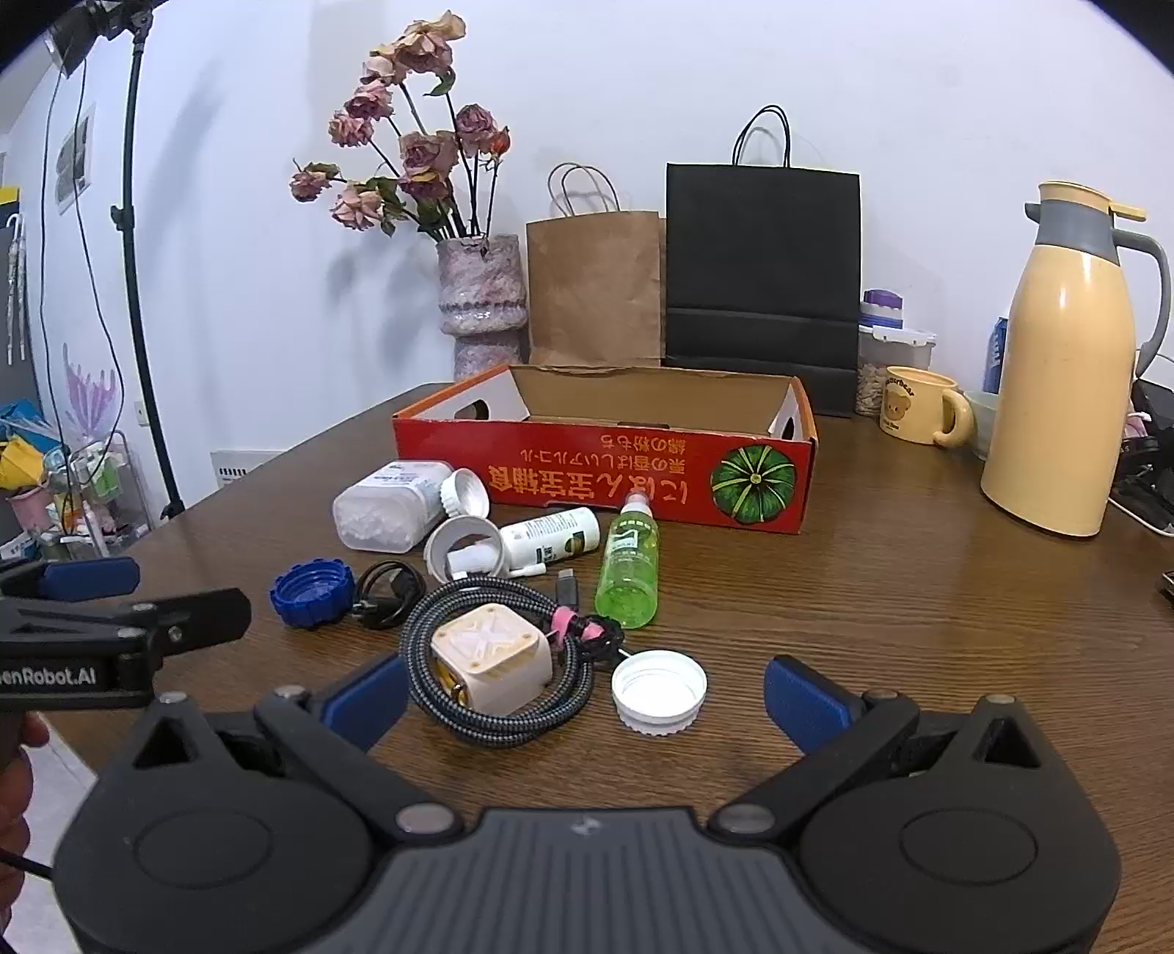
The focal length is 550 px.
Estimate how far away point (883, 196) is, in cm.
59.5
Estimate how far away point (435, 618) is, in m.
0.247
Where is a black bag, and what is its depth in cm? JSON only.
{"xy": [764, 243], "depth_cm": 59.2}
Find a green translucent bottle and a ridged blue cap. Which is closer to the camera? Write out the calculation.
Green translucent bottle: pixel (625, 594), depth: about 27.6 cm
Ridged blue cap: pixel (315, 591), depth: about 30.3 cm
Depths: 27.6 < 30.3
Closer: green translucent bottle
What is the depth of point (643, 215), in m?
0.670
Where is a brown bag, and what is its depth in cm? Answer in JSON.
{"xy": [596, 306], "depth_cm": 73.2}
